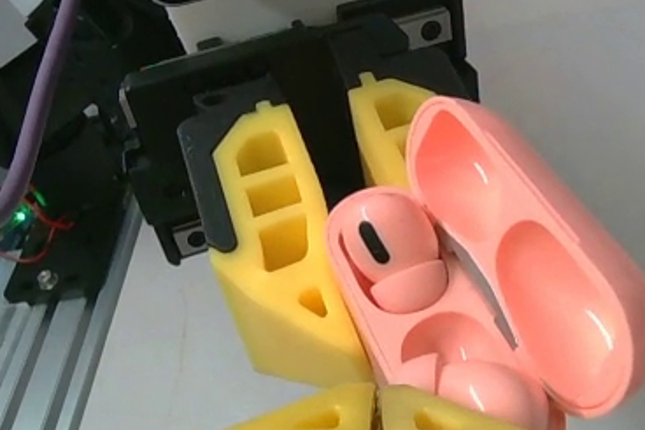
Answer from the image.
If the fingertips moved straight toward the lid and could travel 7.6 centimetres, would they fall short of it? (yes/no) No.
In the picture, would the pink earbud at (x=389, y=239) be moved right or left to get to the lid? Right.
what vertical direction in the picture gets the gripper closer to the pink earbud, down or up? Up.
